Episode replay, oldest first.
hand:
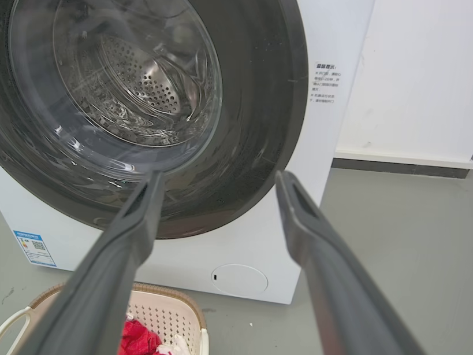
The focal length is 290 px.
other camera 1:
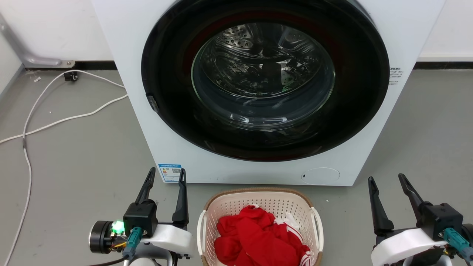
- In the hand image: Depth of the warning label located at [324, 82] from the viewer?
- 33.9 centimetres
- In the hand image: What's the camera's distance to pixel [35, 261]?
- 64.6 centimetres
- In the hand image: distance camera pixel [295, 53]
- 28.1 centimetres
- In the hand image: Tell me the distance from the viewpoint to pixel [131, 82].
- 42.0 centimetres
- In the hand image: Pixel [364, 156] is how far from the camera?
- 106.5 centimetres
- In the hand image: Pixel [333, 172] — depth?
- 106.6 centimetres
